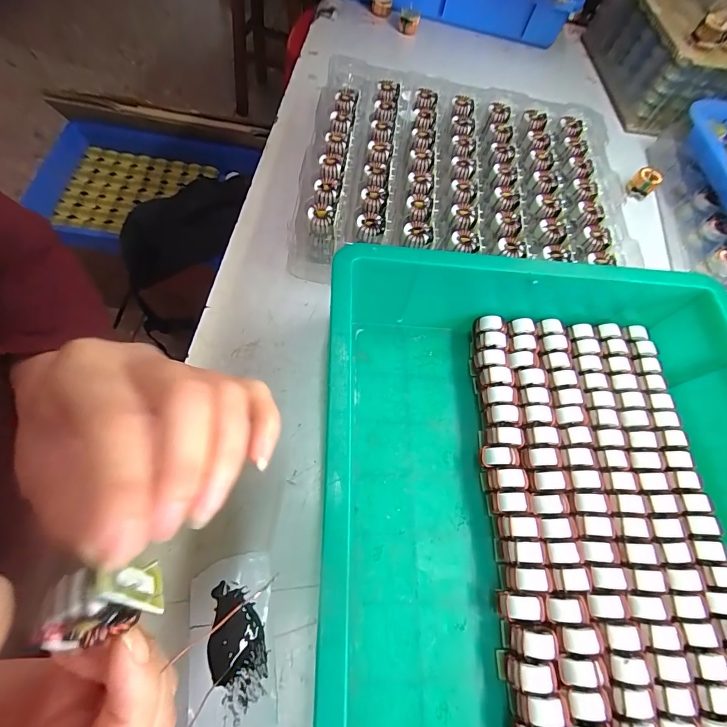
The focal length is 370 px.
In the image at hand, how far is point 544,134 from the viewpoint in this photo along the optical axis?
383mm

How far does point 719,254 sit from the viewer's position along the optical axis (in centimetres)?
36.0

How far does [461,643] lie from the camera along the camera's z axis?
226mm

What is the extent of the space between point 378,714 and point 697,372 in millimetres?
317

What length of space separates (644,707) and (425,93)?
51.5 centimetres

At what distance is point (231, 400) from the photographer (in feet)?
0.442

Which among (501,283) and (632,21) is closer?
(501,283)

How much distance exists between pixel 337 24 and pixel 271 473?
663 millimetres

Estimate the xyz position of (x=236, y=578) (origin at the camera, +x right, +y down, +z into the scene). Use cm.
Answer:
(-7.9, 13.4, 22.8)

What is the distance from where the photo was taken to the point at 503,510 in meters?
0.240

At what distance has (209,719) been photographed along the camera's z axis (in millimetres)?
200

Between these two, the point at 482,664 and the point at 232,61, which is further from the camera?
the point at 232,61

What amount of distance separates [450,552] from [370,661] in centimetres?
7.9

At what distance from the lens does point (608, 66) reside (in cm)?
55.7

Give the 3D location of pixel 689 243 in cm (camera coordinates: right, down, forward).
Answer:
(34.7, -12.8, 38.9)

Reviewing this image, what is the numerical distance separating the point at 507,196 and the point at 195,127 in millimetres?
615

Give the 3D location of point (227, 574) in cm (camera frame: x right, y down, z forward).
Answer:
(-8.5, 13.2, 22.8)

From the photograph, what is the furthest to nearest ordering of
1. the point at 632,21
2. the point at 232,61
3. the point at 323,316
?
the point at 232,61 > the point at 632,21 > the point at 323,316

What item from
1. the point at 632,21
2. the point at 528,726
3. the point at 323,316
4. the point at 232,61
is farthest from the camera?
the point at 232,61

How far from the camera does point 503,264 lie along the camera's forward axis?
0.254 m

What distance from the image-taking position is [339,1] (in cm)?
52.9

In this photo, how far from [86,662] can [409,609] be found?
17.5 cm

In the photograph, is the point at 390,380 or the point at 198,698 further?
the point at 390,380
